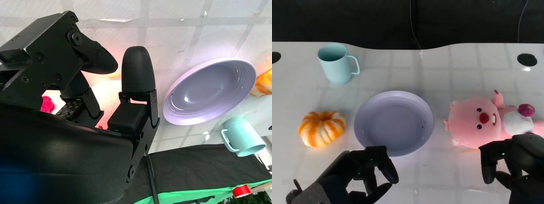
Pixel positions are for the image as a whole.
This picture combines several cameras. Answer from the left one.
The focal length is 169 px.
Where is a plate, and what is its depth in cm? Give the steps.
Position in the image: (238, 67)
Edge pixels: (163, 113), (254, 68)
Apparent size = √((254 − 163)² + (113 − 68)²) = 102 px
Physical size ≈ 19.1 cm
Distance = focal length × physical size / apparent size = 169 × 19.1 / 102 = 31.6 cm
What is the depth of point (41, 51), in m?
0.069
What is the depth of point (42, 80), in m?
0.070
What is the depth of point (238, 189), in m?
0.982
